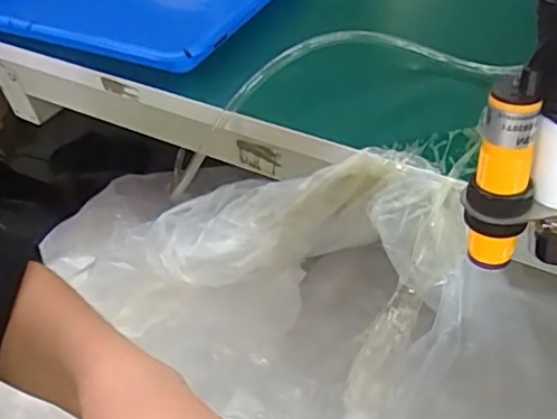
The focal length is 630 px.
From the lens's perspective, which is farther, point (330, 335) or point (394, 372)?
point (330, 335)

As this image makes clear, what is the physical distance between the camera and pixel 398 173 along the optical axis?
43.7cm

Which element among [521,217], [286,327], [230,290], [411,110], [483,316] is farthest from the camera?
[286,327]

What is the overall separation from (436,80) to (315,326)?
298 millimetres

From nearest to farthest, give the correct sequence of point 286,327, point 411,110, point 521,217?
point 521,217, point 411,110, point 286,327

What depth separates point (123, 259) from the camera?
0.56 m

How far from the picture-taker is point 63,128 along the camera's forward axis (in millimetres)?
1466

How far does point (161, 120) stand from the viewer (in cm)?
56.6

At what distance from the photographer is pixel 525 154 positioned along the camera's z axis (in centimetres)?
20.0

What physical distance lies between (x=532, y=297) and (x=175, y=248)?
0.904ft

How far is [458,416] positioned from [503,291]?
0.430 ft

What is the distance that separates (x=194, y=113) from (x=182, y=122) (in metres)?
0.02

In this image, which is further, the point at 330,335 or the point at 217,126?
the point at 330,335

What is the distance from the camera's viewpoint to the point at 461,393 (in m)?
0.49

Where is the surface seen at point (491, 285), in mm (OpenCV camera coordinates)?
(146, 52, 419)

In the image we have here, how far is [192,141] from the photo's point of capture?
1.848ft

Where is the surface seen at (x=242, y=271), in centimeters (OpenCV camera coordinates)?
(-2.8, 4.9, 49.8)

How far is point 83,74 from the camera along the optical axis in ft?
1.93

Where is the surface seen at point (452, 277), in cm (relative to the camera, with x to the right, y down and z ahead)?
(11.7, 4.5, 41.1)

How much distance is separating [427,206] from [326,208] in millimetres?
88

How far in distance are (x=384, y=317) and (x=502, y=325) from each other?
3.35 inches

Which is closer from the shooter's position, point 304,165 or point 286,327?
point 304,165

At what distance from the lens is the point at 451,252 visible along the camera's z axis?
41.5 cm
